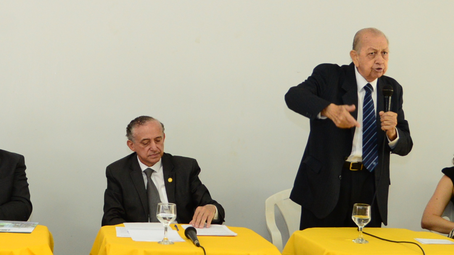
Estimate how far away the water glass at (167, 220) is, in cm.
332.0
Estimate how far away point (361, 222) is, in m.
3.431
